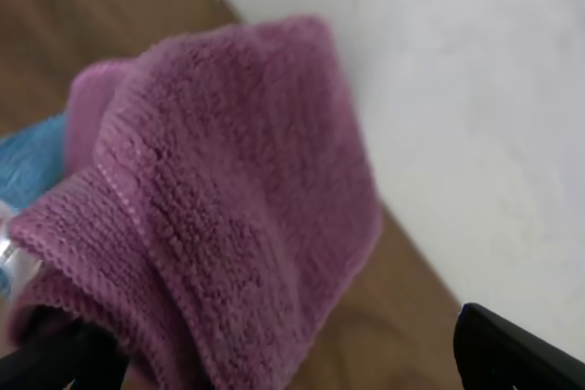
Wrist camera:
whats the distance to the blue cloth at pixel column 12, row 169 from the gripper fingers
I need it in inches. Round it. -> 5
